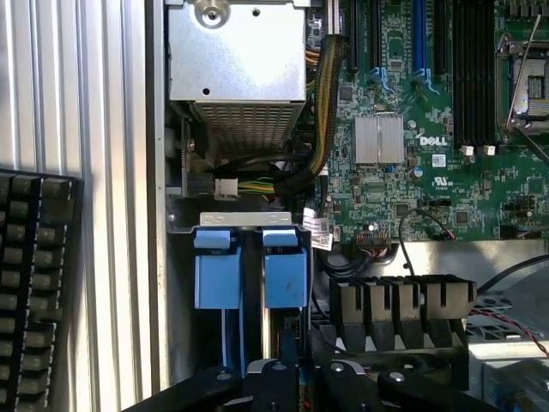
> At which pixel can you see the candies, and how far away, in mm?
no candies in this image
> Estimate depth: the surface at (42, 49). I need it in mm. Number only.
306
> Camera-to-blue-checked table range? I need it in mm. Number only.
blue-checked table not visible
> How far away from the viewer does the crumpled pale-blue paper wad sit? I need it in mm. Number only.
not in view
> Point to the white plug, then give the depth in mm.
(225, 187), 213 mm
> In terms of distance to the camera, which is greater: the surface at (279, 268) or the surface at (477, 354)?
surface at (477, 354)
